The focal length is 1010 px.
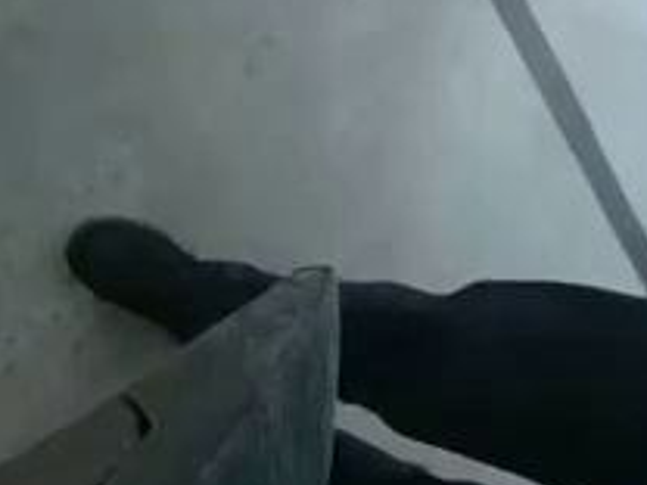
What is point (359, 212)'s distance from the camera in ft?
4.890

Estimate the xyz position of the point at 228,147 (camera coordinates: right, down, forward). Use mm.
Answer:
(-120, -127, 1344)

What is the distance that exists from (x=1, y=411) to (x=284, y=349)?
3.865 feet

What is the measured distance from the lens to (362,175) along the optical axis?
4.885 feet

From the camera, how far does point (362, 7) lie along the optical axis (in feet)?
4.805

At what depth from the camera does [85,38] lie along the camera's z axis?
1.213 meters

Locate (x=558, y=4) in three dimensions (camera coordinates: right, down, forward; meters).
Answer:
(0.422, -0.427, 1.744)

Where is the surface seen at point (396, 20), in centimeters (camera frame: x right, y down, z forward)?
(11.3, -33.8, 150.5)

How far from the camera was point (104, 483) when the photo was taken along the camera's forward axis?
0.065 metres

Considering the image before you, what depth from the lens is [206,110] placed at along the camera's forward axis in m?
1.320

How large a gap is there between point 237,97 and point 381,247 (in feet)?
1.091

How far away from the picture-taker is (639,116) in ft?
6.304

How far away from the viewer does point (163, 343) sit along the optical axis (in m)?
1.320

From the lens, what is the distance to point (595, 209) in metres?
1.852

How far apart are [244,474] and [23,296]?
1.168 m
